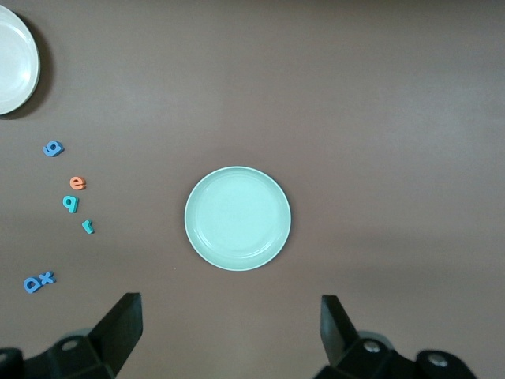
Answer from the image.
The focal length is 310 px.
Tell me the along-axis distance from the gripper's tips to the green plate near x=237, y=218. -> Approx. 42.5 centimeters
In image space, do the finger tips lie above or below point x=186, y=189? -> Below
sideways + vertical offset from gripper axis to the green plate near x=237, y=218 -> Left: 1.7 centimeters; down: 4.3 centimeters
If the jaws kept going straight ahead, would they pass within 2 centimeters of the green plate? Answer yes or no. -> No
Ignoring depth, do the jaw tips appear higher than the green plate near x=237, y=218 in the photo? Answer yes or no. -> No
